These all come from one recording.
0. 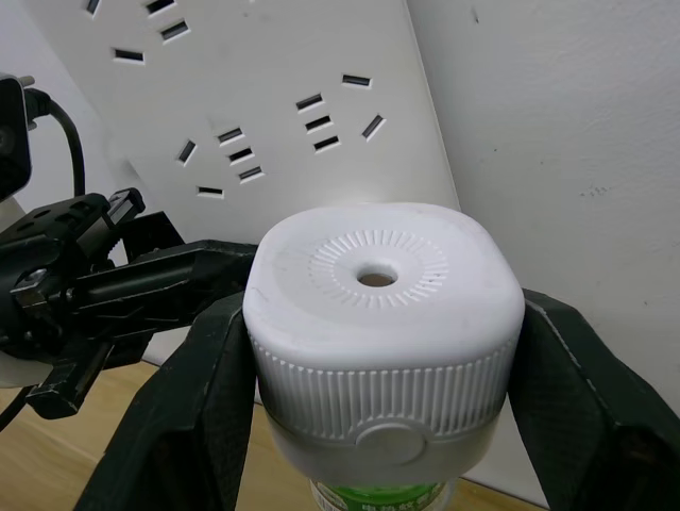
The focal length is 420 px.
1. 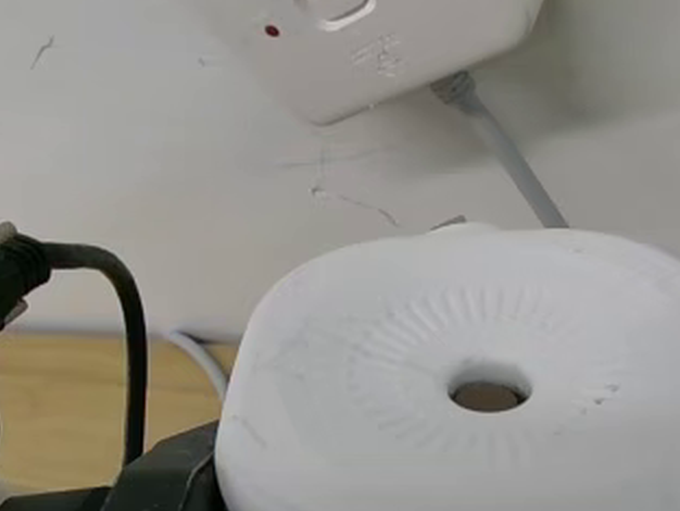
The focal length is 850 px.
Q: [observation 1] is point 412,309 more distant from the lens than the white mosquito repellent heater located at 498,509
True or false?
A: true
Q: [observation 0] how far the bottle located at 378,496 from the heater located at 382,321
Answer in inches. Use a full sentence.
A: distance from the bottle located at 378,496 to the heater located at 382,321 is roughly 1.8 in
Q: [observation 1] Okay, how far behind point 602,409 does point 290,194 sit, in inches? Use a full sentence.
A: Point 290,194 is farther from the camera than point 602,409 by 10.7 in.
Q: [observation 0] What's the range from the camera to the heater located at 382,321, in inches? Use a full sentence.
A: The distance from the camera to the heater located at 382,321 comes out to 2.8 in.
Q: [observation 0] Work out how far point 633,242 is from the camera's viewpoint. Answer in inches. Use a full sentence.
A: By my estimate, point 633,242 is 5.9 in from the camera.
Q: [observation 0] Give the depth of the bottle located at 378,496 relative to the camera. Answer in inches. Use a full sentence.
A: Measured from the camera, the bottle located at 378,496 is 3.6 in away.
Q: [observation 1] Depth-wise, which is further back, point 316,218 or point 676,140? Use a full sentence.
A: Comparing point 316,218 with point 676,140, the object at greater depth is point 316,218.
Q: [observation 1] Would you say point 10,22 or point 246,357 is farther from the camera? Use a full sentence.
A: Between point 10,22 and point 246,357, the one lying at greater depth is point 10,22.
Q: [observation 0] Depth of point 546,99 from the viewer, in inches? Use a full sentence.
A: The distance between the lens and point 546,99 is 5.0 in.
